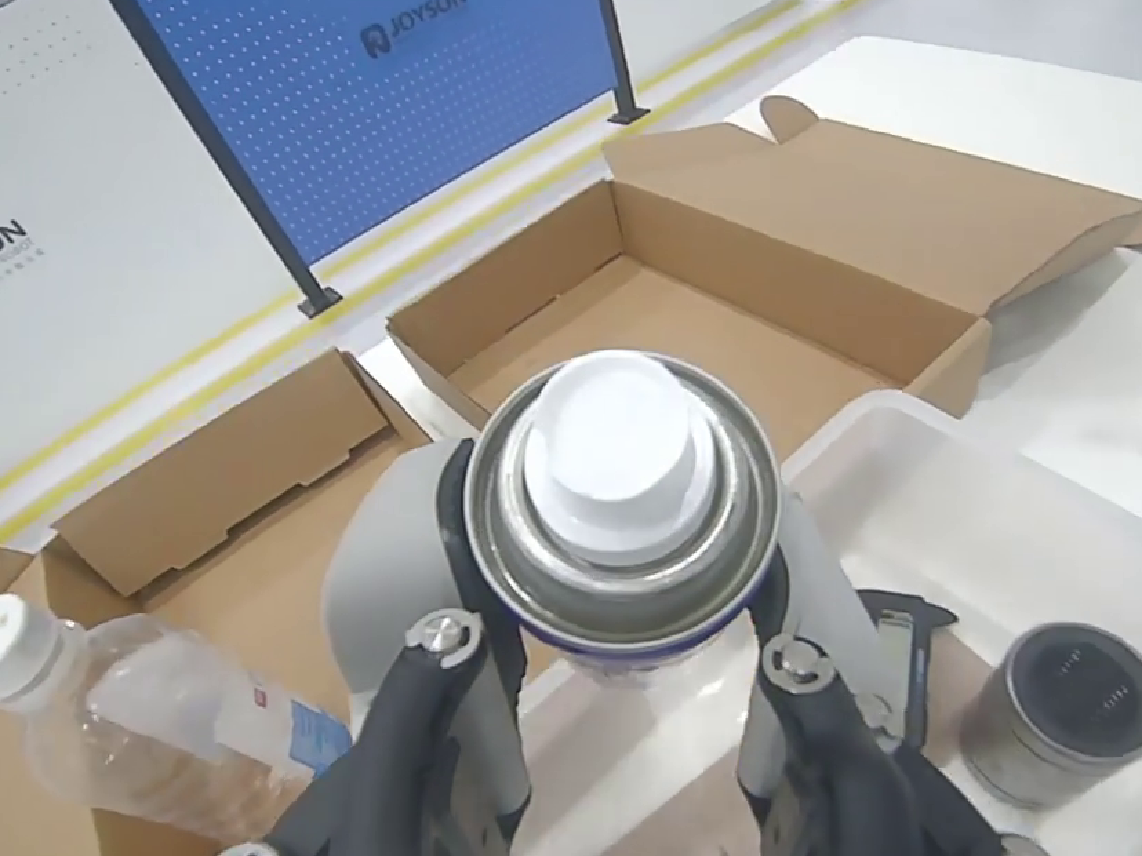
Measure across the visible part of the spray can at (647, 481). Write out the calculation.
Actual size: about 5.0 cm
Endpoints: (515, 614), (734, 395)
Apparent size = sqrt((734 - 515)^2 + (614 - 395)^2) = 310 px
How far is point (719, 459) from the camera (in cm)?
10.4
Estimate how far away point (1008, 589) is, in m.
0.306
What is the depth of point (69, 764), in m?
0.202
